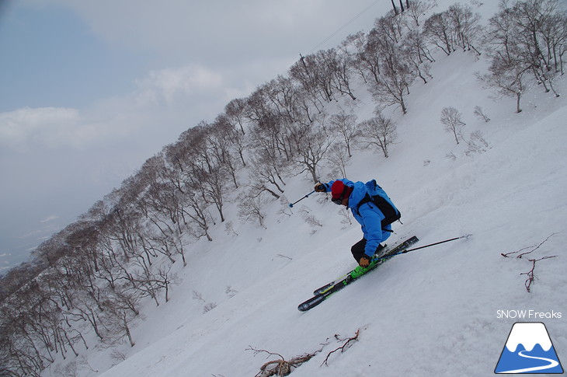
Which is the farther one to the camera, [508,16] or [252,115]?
[252,115]

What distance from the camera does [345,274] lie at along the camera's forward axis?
21.9 feet

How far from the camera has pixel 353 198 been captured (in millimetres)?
4953

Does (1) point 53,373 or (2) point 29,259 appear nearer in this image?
(1) point 53,373

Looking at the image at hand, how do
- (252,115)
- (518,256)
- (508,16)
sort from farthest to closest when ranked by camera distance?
(252,115) → (508,16) → (518,256)

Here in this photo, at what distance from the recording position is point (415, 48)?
47250 millimetres

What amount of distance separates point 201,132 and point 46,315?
131 ft

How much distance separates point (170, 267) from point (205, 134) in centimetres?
2753

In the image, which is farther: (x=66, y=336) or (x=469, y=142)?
(x=66, y=336)

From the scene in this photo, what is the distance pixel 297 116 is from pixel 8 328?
5676cm

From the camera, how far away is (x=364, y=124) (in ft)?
125

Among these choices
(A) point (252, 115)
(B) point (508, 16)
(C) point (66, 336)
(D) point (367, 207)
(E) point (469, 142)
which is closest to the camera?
(D) point (367, 207)

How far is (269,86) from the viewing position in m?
58.9

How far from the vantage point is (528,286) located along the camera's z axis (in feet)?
8.30

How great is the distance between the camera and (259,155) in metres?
49.1

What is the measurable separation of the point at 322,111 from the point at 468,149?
33.0 metres

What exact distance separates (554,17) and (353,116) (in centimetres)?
2381

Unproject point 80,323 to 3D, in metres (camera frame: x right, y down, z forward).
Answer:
(-33.37, 22.21, 43.22)

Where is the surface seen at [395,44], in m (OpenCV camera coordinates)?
(23.18, -29.67, 54.31)

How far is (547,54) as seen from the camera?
1120 inches

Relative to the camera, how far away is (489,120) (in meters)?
27.9

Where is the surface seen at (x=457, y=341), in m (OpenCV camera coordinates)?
(1.66, 1.46, 2.51)

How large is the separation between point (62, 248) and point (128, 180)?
18106 millimetres
